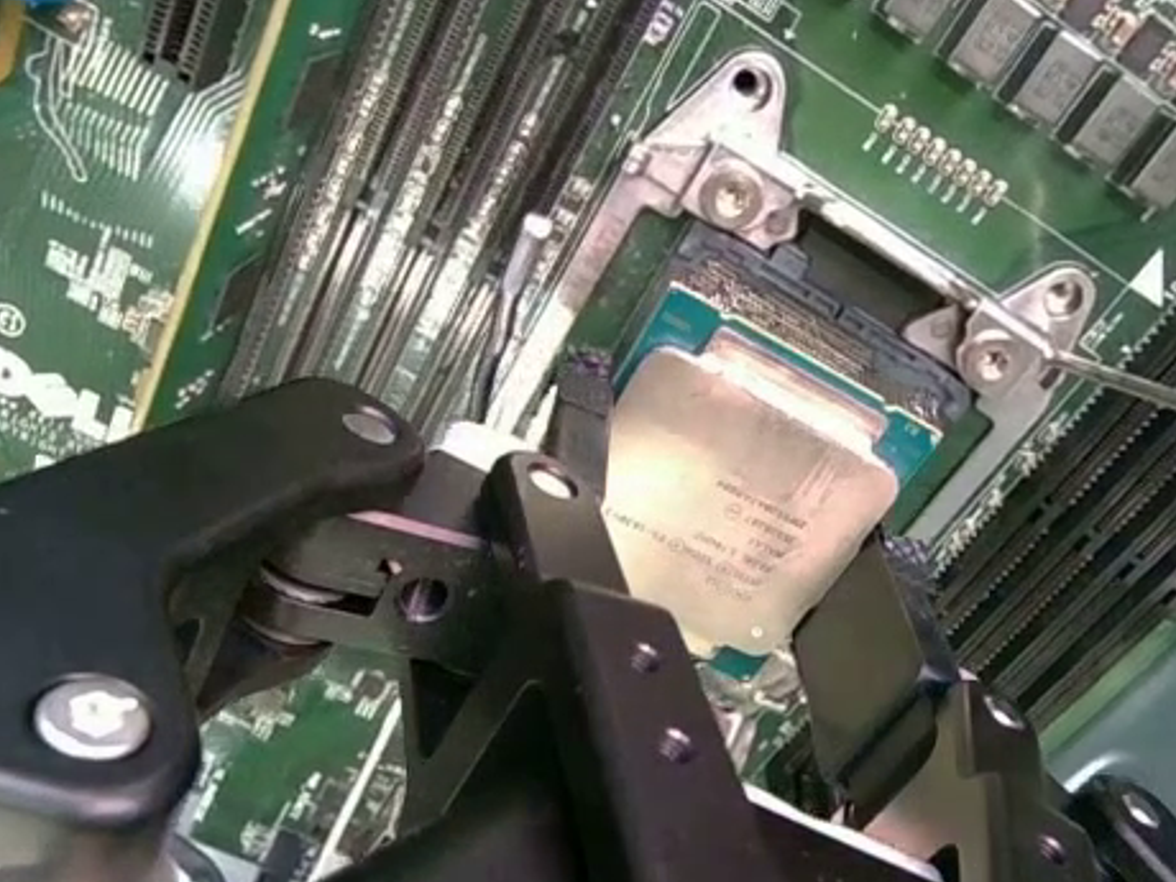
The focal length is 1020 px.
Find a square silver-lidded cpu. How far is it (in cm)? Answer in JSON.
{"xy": [747, 476], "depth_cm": 14.4}
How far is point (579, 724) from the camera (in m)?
0.077
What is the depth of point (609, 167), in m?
0.142
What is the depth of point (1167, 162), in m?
0.136
